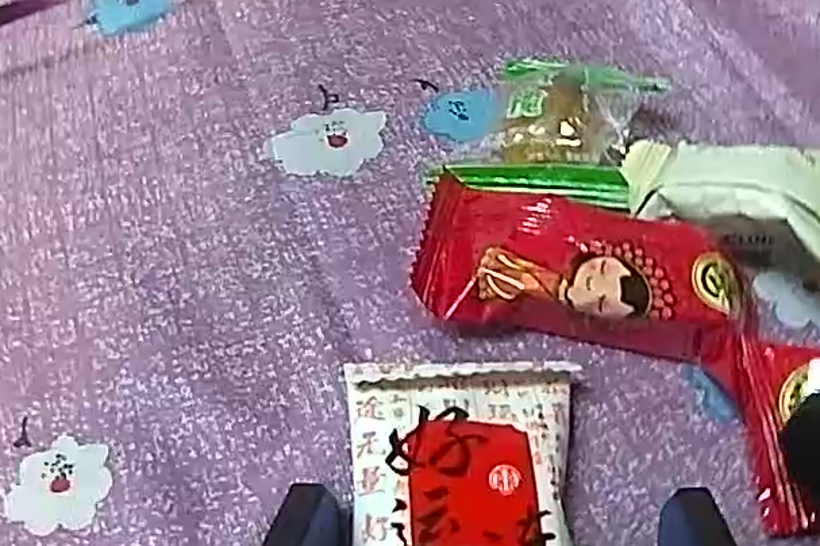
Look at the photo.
**Question:** If I add a logo on one half, which half keeps it off the red snack packet at (x=541, y=262), right or left?
**Answer:** left

**Question:** To spot the red snack packet at (x=541, y=262) near the beginning of an edge-to-edge sweep of the photo, should the sweep begin at the left or right edge?
**Answer:** right

